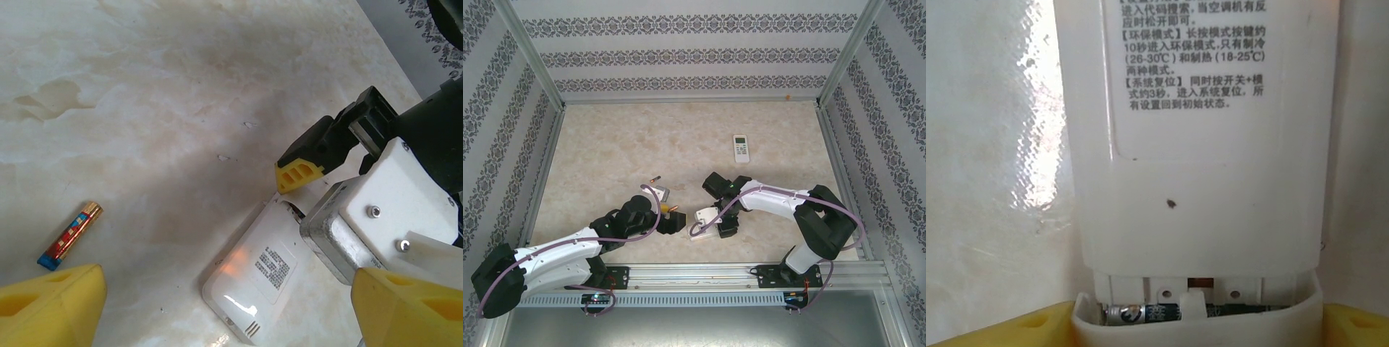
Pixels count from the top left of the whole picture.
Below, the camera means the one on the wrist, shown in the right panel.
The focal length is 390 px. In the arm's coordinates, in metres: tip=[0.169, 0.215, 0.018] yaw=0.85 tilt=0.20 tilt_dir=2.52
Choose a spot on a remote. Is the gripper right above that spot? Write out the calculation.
Remote: pixel (1197, 133)
Spot straight below the gripper: (1200, 323)
Error right in the picture ~ 0.000 m
Error up in the picture ~ 0.048 m
Picture right, in the arm's axes = (cos(yaw), sin(yaw)) = (cos(0.85), sin(0.85)) = (0.660, 0.751)
Picture up, in the arm's axes = (-sin(yaw), cos(yaw)) = (-0.751, 0.660)
Move = error right * picture right + error up * picture up = 0.000 * (0.660, 0.751) + 0.048 * (-0.751, 0.660) = (-0.036, 0.032) m
Goal = tip + move = (0.169, 0.215) + (-0.036, 0.032) = (0.133, 0.247) m
Distance to move = sqrt((-0.036)**2 + 0.032**2) = 0.048 m
Lined up (within 0.02 m)? 0.048 >= 0.02, so no
